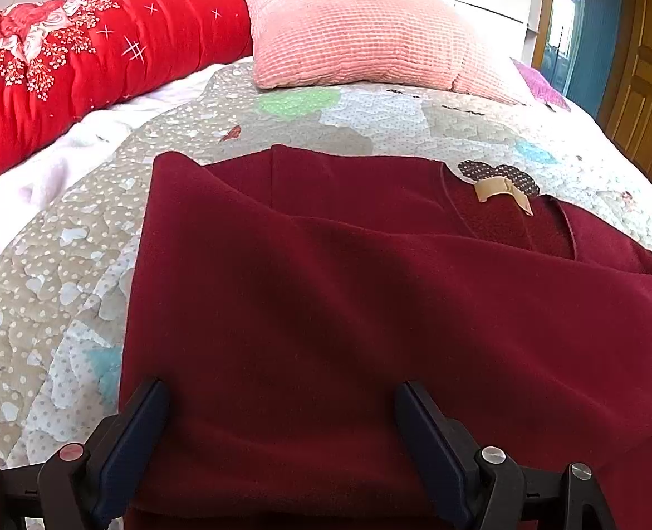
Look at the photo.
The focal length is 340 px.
Operator: Out of the pink pillow at (x=357, y=30) and the tan label at (x=497, y=186), which one is the farther away? Reply in plain English.
Robot: the pink pillow
Operator: What's the depth to the dark red sweater at (x=341, y=326)? Reply in plain English.
Robot: Around 11.8 cm.
Operator: Depth order question: does the patchwork quilt at (x=24, y=326) come after the spot at (x=93, y=180) going away from the camera? True or false?
Robot: False
Operator: Under 6.8 cm from the camera, the spot at (x=39, y=352)? True or false?
Robot: False
